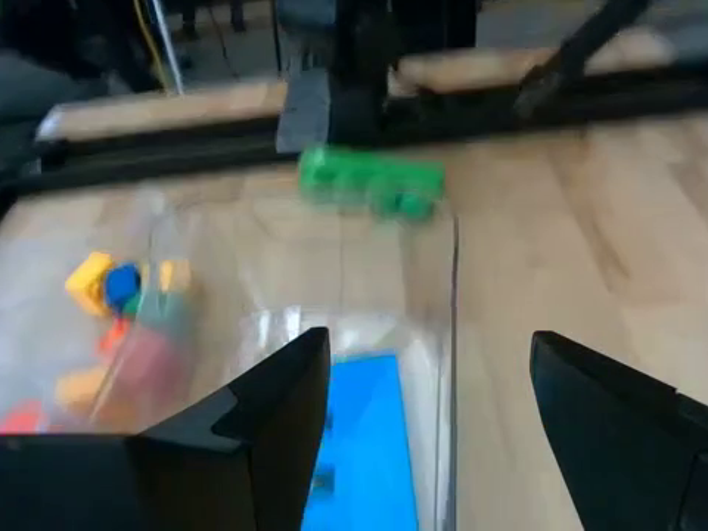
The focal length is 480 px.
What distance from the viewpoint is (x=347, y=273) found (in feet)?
1.220

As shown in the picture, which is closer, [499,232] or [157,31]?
[499,232]

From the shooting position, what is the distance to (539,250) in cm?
35.9

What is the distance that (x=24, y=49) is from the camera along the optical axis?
7.073 ft

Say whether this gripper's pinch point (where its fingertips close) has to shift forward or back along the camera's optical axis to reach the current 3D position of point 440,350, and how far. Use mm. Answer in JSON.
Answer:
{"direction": "forward", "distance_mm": 206}

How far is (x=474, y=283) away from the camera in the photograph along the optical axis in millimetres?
347

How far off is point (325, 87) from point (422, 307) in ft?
0.964

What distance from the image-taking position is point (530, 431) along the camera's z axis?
27.0 cm

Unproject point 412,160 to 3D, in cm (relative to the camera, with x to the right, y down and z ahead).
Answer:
(5.6, -10.0, 45.3)

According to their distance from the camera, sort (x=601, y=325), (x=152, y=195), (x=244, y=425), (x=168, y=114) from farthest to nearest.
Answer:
(x=168, y=114) > (x=152, y=195) > (x=601, y=325) > (x=244, y=425)

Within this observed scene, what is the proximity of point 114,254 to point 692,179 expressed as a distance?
498mm

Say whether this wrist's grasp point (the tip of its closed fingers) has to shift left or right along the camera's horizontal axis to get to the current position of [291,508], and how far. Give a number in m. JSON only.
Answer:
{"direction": "left", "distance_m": 0.026}

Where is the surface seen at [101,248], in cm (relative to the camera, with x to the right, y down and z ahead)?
(-22.5, -1.5, 43.5)

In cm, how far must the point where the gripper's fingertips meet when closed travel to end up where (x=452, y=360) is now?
21.0

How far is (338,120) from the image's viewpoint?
0.445m

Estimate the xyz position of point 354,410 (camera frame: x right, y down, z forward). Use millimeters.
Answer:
(1, 79, 258)

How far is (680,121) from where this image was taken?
17.18 inches

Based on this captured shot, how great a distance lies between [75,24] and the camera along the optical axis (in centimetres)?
220.5

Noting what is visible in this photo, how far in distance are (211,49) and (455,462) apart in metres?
3.005

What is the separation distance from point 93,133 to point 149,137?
0.105m

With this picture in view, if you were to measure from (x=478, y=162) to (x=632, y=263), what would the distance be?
0.162m

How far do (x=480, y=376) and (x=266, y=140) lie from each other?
32.8cm

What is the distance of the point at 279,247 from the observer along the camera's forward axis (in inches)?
15.83

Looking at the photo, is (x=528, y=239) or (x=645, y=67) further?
(x=645, y=67)

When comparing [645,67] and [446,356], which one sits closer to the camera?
[446,356]

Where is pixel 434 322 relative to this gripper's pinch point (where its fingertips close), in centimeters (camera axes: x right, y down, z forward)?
(4.1, 1.9, 22.1)

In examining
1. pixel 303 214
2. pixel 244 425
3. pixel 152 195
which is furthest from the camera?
pixel 152 195
